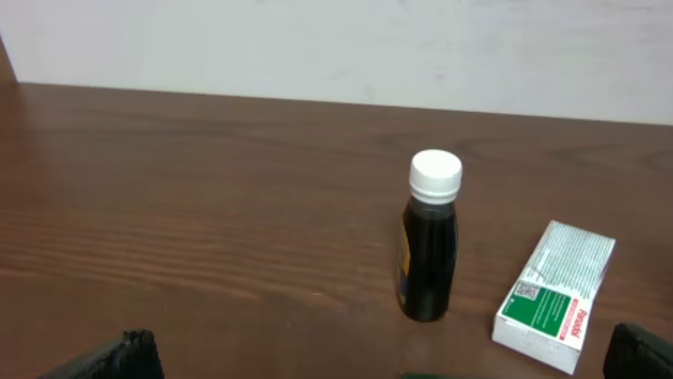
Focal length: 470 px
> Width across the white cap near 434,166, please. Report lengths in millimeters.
28 mm.
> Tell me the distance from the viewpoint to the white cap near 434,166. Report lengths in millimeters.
267 mm.
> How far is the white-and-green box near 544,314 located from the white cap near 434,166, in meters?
0.116 m.
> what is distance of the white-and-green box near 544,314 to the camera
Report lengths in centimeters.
28.7 cm.
